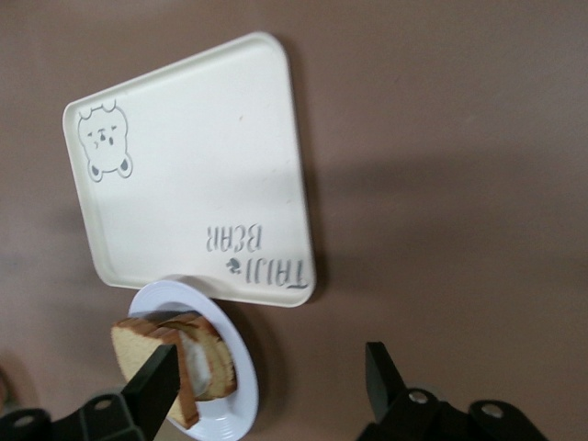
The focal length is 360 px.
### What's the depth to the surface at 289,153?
Its depth is about 335 mm.

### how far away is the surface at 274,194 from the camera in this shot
354 mm.

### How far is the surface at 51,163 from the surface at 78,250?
Straight line: 145 mm.

